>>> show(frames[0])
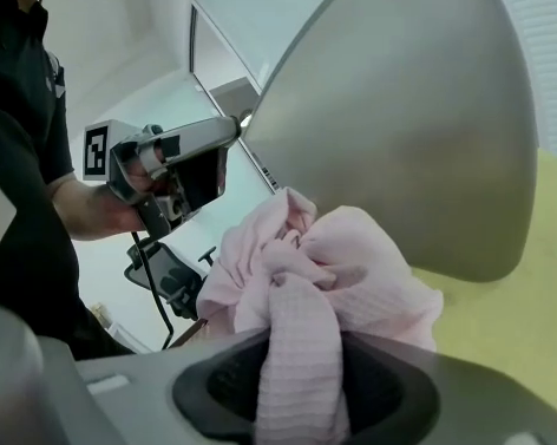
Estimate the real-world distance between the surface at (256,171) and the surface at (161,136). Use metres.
2.00 m
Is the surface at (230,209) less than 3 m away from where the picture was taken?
yes
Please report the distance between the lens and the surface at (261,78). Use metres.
0.96 m
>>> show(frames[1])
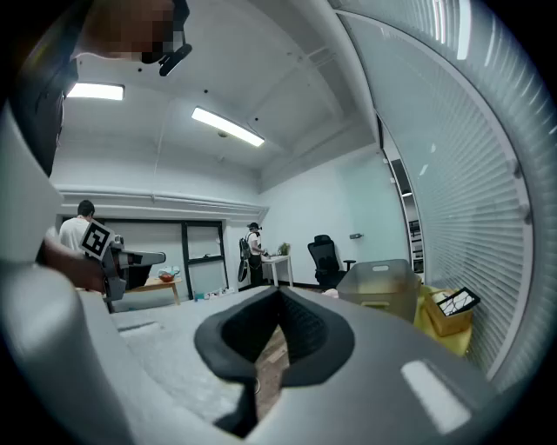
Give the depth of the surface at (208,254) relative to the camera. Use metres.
3.01 m
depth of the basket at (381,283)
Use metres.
0.53 m
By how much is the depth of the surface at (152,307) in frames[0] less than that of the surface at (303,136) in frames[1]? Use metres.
1.27 m
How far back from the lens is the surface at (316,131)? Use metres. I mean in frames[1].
2.80 m
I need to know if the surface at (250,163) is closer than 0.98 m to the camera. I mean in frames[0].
no
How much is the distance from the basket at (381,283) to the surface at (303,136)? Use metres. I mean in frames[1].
3.57 m
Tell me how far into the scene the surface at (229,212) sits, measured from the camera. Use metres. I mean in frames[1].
3.23 m
